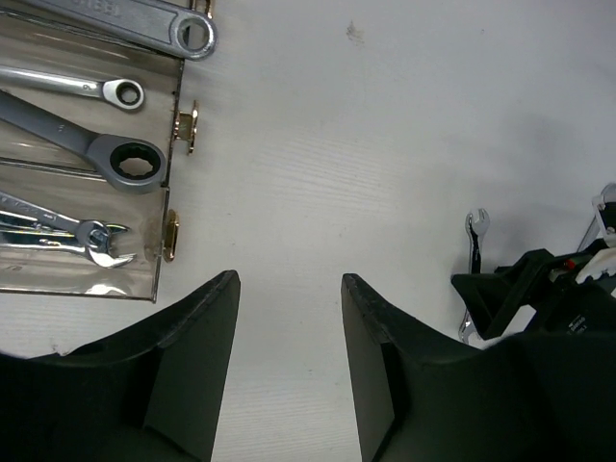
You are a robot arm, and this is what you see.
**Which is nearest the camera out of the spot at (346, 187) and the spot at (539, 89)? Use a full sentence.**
Looking at the spot at (346, 187) and the spot at (539, 89), what sits nearer the lens is the spot at (346, 187).

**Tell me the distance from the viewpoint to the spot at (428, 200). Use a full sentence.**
The camera is separated from the spot at (428, 200) by 0.380 m.

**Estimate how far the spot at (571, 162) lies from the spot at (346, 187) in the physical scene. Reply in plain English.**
Straight-line distance, the spot at (346, 187) to the spot at (571, 162): 0.292 m.

